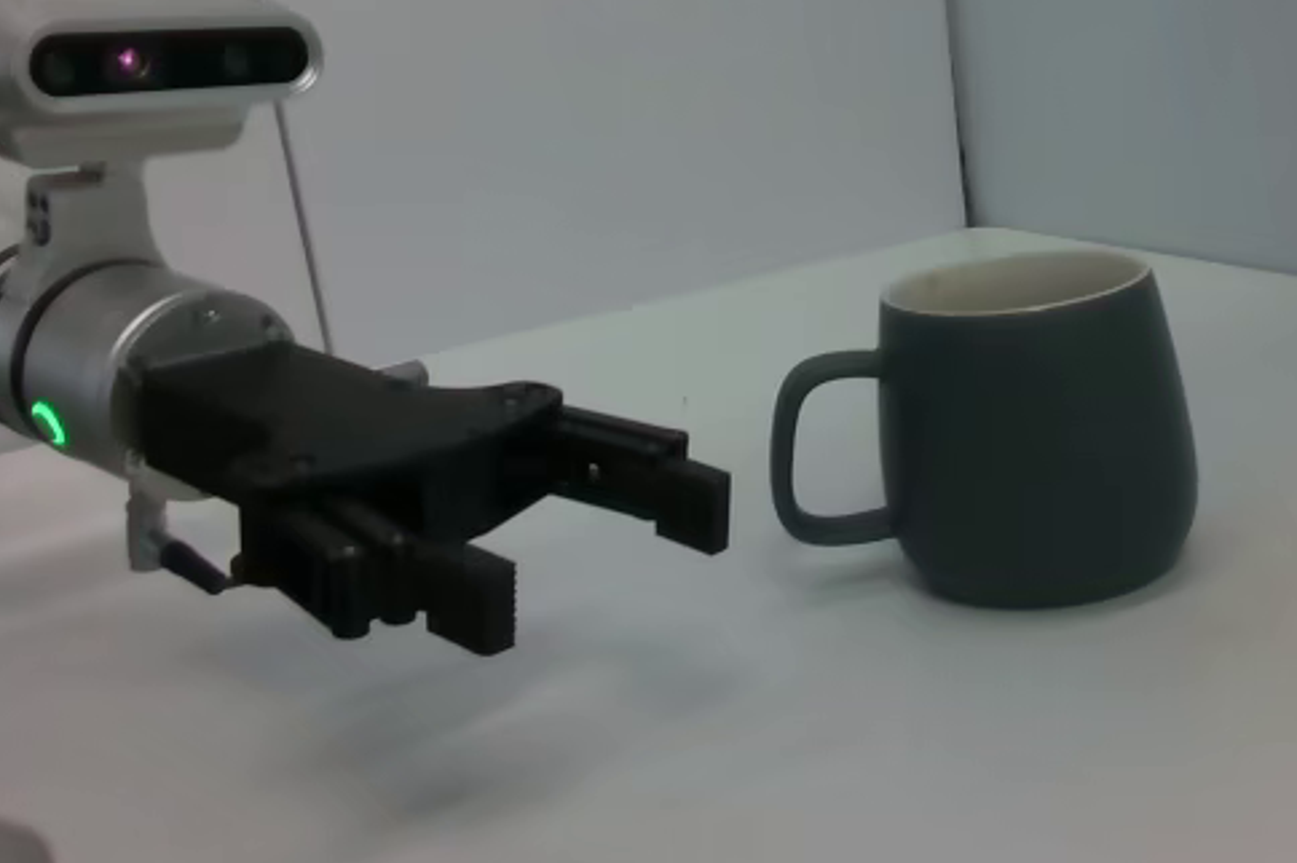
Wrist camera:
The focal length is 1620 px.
| depth to the cup | 18 inches |
| width across the cup | 5 inches |
